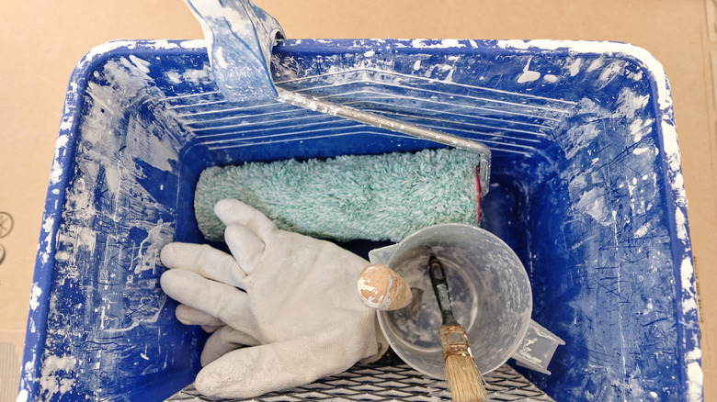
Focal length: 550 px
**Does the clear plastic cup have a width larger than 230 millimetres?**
no

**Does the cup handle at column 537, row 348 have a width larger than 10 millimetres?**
yes

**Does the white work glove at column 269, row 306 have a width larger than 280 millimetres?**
no

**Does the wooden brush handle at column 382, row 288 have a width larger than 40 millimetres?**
no

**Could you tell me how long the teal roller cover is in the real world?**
239 millimetres

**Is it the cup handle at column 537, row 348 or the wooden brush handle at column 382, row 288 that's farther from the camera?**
the cup handle

